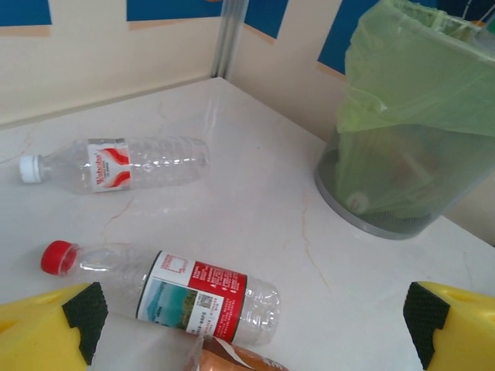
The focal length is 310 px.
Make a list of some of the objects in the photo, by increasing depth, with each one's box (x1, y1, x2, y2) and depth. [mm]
clear plastic bottle: [41, 241, 280, 345], 284 mm
green trash bag: [337, 0, 495, 136], 334 mm
mesh trash can: [316, 0, 495, 239], 359 mm
clear plastic bottle: [19, 137, 209, 193], 359 mm

